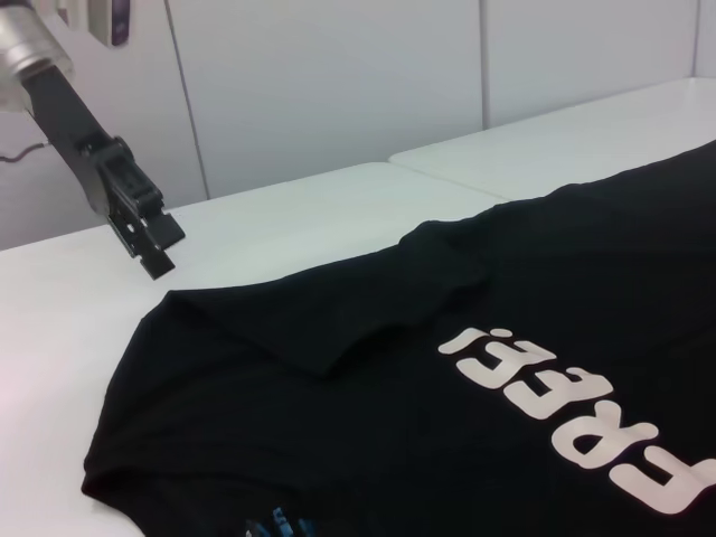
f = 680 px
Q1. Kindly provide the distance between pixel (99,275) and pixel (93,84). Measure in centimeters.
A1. about 29.7 centimeters

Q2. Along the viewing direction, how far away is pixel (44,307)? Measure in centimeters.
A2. about 55.5 centimeters

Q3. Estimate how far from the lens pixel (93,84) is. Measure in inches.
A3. about 31.1 inches

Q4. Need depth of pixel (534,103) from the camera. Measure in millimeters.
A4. about 1024 millimeters

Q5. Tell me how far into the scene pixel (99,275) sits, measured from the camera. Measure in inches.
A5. about 23.8 inches

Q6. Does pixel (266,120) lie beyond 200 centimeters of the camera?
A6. no

